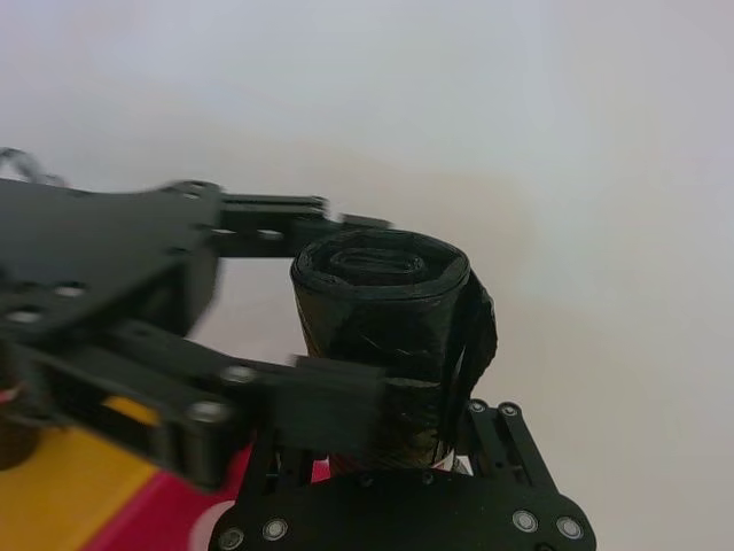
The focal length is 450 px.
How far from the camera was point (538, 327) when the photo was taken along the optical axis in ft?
0.847

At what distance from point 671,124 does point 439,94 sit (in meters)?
0.103

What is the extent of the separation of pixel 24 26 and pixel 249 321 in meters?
0.260

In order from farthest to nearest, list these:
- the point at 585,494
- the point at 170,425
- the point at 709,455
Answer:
the point at 585,494 > the point at 709,455 > the point at 170,425

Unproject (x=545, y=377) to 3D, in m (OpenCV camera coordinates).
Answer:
(0.108, 0.061, 0.269)

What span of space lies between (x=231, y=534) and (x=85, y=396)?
42 mm

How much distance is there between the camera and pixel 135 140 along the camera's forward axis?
316 millimetres

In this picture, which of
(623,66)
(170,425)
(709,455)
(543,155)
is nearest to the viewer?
(170,425)

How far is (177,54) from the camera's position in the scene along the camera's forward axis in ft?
0.909

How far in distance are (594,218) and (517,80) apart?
76 millimetres

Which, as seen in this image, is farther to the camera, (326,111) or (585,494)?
(585,494)

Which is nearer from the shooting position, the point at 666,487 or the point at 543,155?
the point at 543,155

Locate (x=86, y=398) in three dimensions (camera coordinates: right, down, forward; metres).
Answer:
(-0.056, 0.025, 0.090)

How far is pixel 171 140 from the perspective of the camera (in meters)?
0.304

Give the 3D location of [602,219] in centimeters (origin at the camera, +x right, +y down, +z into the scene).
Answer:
(11.6, -2.7, 21.8)

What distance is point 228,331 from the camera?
0.361 metres

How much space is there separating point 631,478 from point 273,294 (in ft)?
0.849

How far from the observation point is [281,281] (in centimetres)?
31.5

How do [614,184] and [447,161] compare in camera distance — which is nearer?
[614,184]

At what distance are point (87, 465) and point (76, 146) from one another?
0.269m

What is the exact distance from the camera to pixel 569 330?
251 mm

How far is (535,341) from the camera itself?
26.2 centimetres

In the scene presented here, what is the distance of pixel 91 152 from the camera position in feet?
1.113
